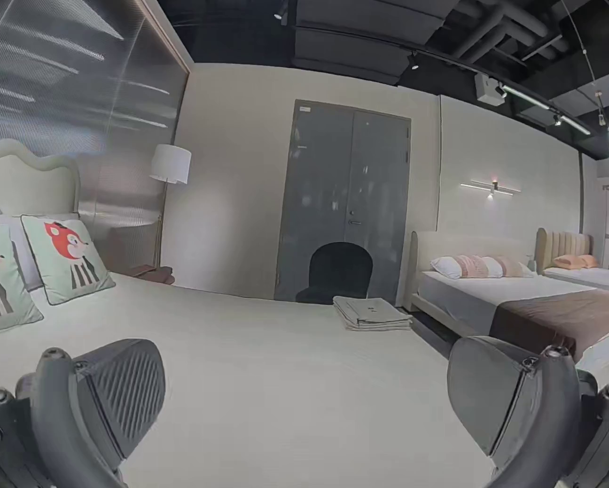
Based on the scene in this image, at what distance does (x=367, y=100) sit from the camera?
2.842m

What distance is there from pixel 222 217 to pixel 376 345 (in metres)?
2.338

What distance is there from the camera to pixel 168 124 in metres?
2.534

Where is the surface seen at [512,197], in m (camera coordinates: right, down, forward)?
(2.999, -0.581, 3.041)

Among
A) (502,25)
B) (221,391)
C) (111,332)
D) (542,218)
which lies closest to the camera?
(221,391)

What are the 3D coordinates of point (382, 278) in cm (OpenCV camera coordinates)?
(92.0, 42.3, 307.0)

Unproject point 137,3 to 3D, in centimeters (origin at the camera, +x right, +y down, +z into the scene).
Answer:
(-140.6, -190.4, 127.8)

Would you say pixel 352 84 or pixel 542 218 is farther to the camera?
pixel 542 218

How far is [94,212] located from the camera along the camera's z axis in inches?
62.43

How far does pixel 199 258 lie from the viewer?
2.860 m

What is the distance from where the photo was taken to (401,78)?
2.887 metres

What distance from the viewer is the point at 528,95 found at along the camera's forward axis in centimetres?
207.8

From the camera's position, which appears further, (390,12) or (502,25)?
(502,25)

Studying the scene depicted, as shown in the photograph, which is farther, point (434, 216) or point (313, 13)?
point (434, 216)

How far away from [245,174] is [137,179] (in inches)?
45.35

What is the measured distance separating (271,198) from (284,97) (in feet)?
3.944

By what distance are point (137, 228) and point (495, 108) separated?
4964 millimetres

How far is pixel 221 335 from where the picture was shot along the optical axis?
0.890 meters

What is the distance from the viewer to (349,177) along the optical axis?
115.03 inches

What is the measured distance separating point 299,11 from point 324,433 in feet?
9.038

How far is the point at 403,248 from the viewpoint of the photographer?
3039mm

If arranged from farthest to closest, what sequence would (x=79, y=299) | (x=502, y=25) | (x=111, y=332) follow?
1. (x=502, y=25)
2. (x=79, y=299)
3. (x=111, y=332)

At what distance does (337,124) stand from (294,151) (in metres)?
0.598
